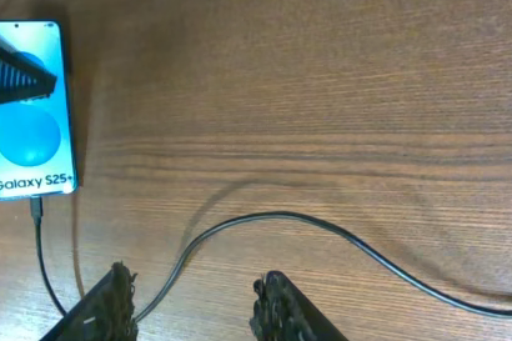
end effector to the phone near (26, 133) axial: 10.3 in.
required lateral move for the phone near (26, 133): Left.
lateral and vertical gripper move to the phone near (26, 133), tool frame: Left 6.2 in; down 2.9 in.
